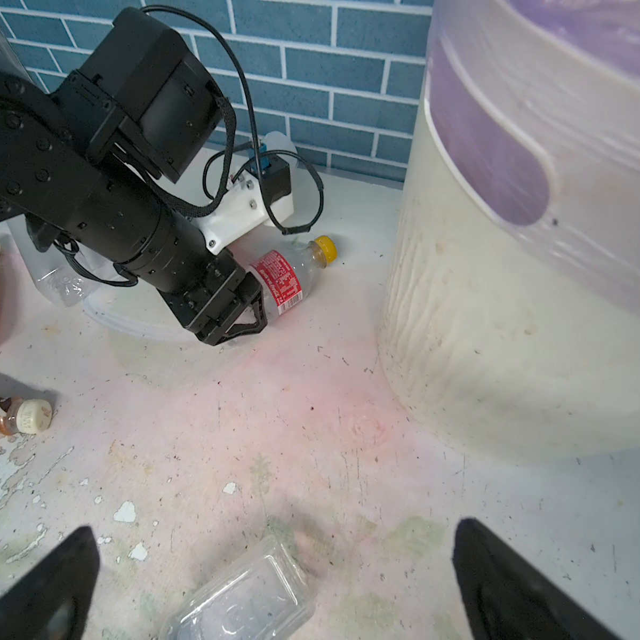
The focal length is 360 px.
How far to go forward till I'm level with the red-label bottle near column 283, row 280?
12.2 inches forward.
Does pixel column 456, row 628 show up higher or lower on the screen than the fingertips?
Lower.
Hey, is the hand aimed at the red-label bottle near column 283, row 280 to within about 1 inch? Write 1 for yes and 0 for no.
0
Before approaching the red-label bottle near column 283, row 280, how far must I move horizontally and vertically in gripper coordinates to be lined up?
0.6 inches right / 1.6 inches down.
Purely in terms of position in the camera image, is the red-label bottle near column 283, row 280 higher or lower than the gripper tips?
Higher.
